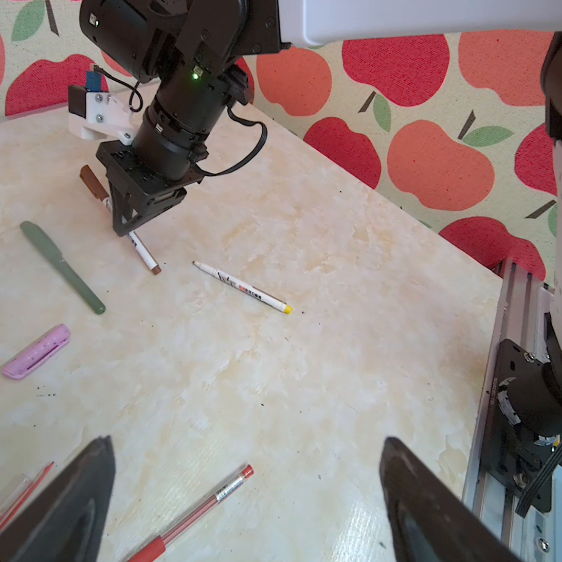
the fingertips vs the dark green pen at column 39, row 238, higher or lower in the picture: lower
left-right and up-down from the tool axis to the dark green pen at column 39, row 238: 22.1 cm left / 6.5 cm down
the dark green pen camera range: 37.7 cm
